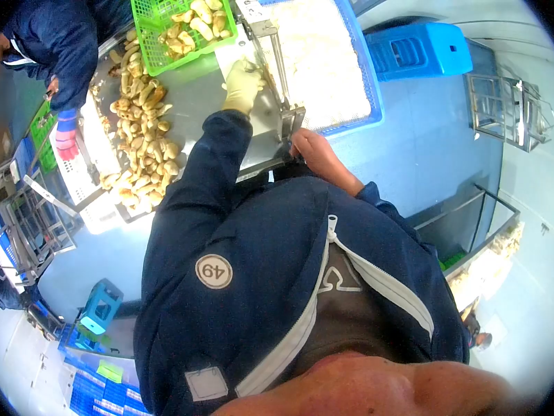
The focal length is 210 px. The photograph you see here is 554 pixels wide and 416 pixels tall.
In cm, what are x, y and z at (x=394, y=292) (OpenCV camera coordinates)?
(8.7, 6.2, 13.1)

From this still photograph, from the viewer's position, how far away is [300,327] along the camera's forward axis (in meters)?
0.125

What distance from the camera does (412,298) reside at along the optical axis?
0.413ft

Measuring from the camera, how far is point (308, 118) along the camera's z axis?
28.19 inches

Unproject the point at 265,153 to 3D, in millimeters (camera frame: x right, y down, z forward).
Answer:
(-31, -145, 557)

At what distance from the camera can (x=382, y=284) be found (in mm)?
138

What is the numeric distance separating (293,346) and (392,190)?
63.23 inches

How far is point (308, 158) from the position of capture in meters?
0.394

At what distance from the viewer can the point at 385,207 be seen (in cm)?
35.8

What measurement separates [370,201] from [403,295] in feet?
0.804

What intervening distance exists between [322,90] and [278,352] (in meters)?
0.786

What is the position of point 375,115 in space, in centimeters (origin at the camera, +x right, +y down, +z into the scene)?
(39.1, -36.6, 72.1)

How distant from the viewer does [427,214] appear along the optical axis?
158.2 centimetres

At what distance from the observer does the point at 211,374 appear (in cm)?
10.9

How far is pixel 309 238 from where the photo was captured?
0.648 feet

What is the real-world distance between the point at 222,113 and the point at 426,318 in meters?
0.410
